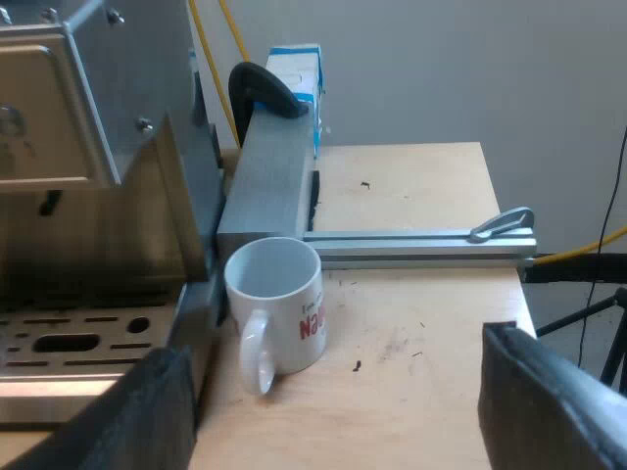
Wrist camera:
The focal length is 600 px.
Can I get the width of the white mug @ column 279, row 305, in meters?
0.074 meters or so.

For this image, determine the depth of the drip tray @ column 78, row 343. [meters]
Around 0.510 meters.

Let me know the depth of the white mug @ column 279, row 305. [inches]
Somewhere near 18.9 inches.

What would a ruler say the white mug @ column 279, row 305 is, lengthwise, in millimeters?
122 millimeters, roughly.

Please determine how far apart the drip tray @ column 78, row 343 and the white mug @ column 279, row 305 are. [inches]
Best guess: 7.0 inches.

